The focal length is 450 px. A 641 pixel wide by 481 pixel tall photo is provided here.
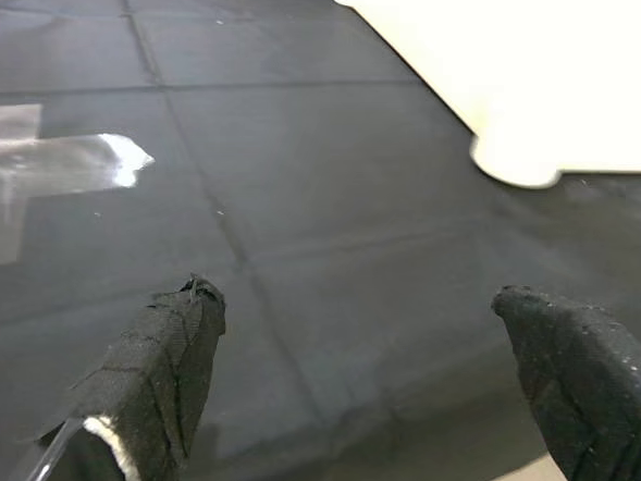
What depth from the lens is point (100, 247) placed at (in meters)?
0.203

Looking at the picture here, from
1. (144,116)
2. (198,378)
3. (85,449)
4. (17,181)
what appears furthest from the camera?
(144,116)

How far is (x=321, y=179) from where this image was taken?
266mm

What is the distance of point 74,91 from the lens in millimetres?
304

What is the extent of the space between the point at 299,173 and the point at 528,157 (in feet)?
0.487

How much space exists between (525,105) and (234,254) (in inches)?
8.00

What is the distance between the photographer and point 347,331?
0.619 ft

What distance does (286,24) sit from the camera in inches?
18.33

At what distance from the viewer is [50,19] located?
1.299 ft

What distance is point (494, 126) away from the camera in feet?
0.950

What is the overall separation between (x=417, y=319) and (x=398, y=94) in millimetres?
237

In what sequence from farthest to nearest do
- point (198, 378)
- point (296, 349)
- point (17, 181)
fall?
point (17, 181) → point (296, 349) → point (198, 378)

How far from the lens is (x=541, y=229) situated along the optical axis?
0.258 m

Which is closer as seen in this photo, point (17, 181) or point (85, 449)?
point (85, 449)

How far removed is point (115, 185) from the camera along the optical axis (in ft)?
0.778

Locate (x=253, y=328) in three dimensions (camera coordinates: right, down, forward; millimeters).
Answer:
(-28, 36, 183)

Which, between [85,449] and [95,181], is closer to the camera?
[85,449]

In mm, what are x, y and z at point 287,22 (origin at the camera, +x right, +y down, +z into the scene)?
(-35, -233, 472)

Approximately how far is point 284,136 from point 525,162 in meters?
0.159

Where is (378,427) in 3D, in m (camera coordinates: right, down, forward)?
(0.022, 0.070, 0.163)

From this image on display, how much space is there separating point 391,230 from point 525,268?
74 mm

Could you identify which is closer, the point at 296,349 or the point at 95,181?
the point at 296,349

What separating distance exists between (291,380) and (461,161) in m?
0.203
